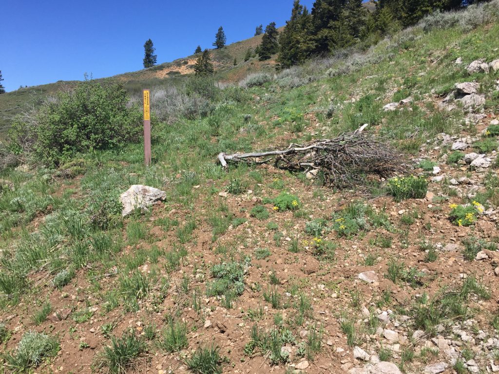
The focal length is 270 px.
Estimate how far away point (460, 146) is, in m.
5.758
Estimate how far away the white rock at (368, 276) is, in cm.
345.3
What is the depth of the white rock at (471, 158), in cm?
530.5
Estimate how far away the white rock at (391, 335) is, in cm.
272.5
